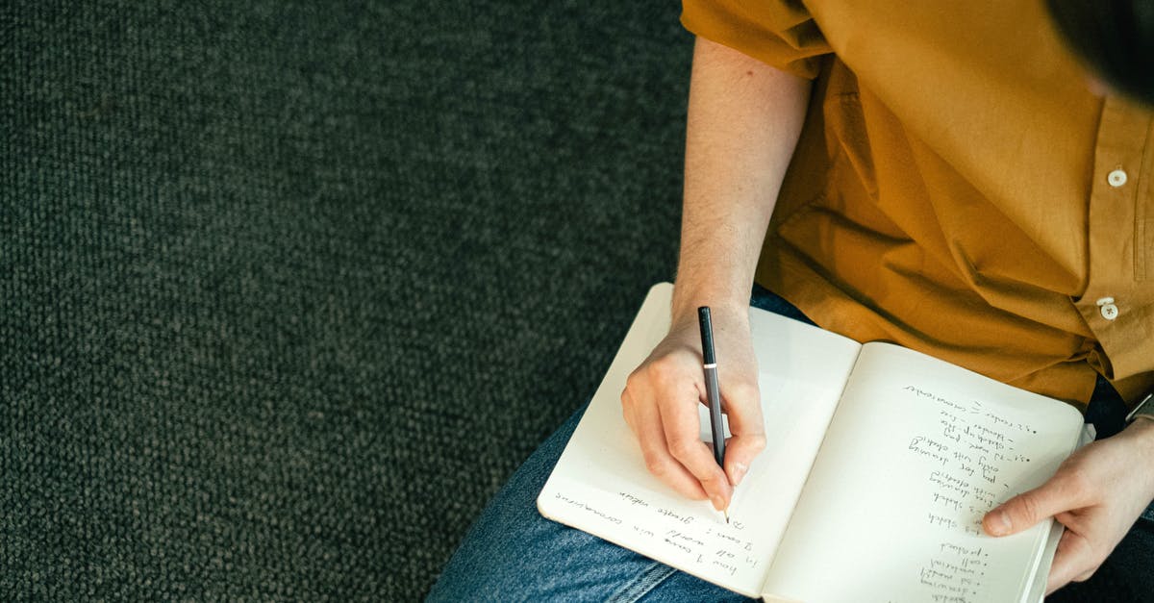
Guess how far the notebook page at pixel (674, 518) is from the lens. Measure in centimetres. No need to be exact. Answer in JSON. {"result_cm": 87}
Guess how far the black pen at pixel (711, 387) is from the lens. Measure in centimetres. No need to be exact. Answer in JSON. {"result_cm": 86}
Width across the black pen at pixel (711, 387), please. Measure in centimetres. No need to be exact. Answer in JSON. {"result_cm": 1}
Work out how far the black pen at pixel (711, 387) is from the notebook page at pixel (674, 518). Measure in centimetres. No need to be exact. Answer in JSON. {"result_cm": 9}
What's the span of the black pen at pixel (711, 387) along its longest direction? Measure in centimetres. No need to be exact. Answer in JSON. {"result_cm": 14}
